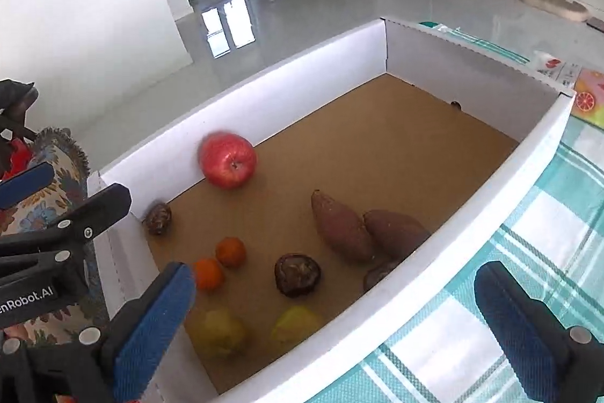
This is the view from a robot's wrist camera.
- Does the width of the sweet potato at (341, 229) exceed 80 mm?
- Nope
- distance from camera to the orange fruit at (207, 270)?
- Around 302 mm
